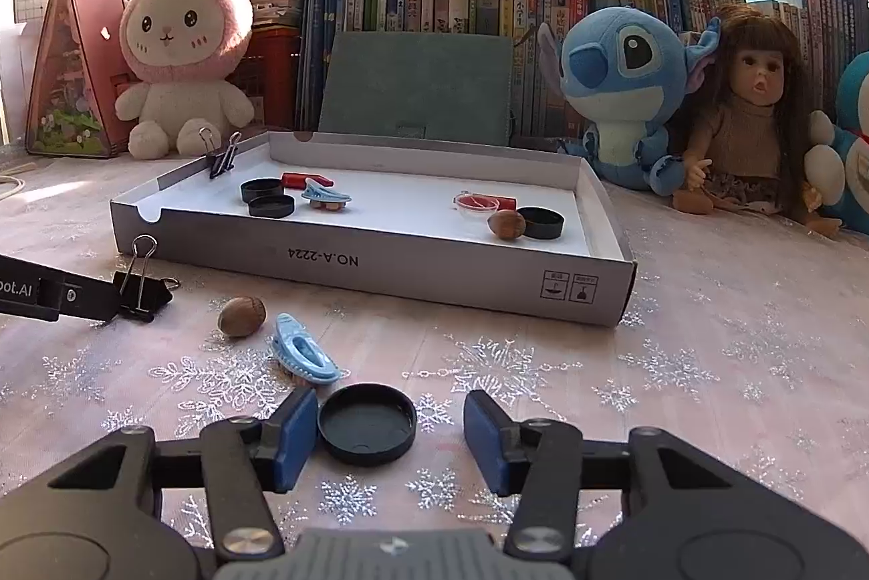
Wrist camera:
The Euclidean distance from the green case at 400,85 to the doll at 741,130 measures 0.38 metres.
